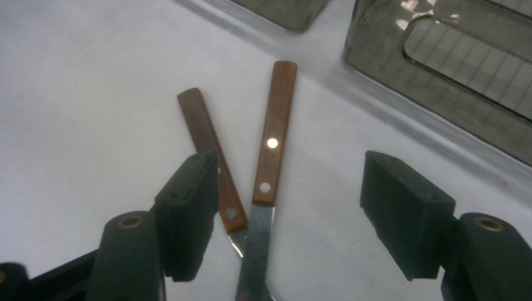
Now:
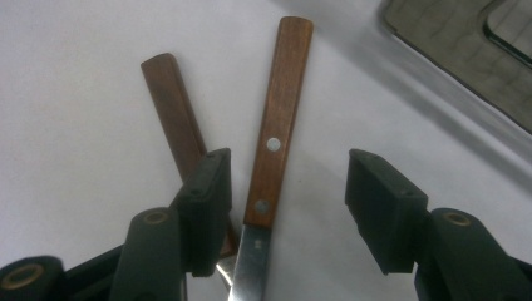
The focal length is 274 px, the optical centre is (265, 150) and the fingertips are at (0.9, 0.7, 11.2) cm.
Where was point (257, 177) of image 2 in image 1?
[261, 167]
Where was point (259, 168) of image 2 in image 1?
[262, 161]
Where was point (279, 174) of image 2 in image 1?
[277, 164]
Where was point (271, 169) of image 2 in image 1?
[271, 161]
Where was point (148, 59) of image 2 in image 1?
[182, 92]
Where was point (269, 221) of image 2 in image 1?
[272, 199]
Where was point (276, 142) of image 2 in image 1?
[274, 141]
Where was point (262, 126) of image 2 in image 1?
[264, 132]
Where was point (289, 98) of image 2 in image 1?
[282, 112]
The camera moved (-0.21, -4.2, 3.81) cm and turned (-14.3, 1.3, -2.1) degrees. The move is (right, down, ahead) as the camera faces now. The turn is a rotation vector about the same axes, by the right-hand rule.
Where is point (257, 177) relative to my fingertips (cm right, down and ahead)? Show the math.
Match in image 1: (261, 167)
Lens distortion: small
With the camera's turn undone = (261, 167) rotated by (14.3, -1.3, 2.1) degrees = (255, 98)
Disparity in y = 98 - 177 = -79 px
Pixels from centre = 98 - 150 = -52 px
Depth = (focal length × move down - pixels from centre × move ahead) / disparity = (274 × (-4.2) - (-52) × 3.81) / (-79) = (-1150.8 - (-198.12)) / (-79) = -952.68 / (-79) = 12.1 cm
Right of the camera = (x - centre x) × depth / focal length = (257 - 265) × 12.1 / 274 = -0.4 cm
Down from the camera = (y - centre y) × depth / focal length = (177 - 150) × 12.1 / 274 = 1.2 cm
From the fingertips = (right, down, depth) - fingertips = (-0.4, 1.2, 12.1) - (0.9, 0.7, 11.2) = (-1.3, 0.5, 0.9) cm
Would the fingertips close on that exact spot? maybe
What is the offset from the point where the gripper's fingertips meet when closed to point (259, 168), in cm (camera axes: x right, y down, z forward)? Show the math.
Match in image 1: (262, 161)
Lens distortion: small
With the camera's turn undone = (262, 161) rotated by (14.3, -1.3, 2.1) degrees = (256, 92)
Disparity in y = 92 - 168 = -76 px
Pixels from centre = 92 - 150 = -58 px
Depth = (focal length × move down - pixels from centre × move ahead) / disparity = (274 × (-4.2) - (-58) × 3.81) / (-76) = (-1150.8 - (-220.98)) / (-76) = -929.82 / (-76) = 12.2 cm
Right of the camera = (x - centre x) × depth / focal length = (259 - 265) × 12.2 / 274 = -0.3 cm
Down from the camera = (y - centre y) × depth / focal length = (168 - 150) × 12.2 / 274 = 0.8 cm
From the fingertips = (right, down, depth) - fingertips = (-0.3, 0.8, 12.2) - (0.9, 0.7, 11.2) = (-1.2, 0.1, 1.0) cm
Would the fingertips close on that exact spot? maybe
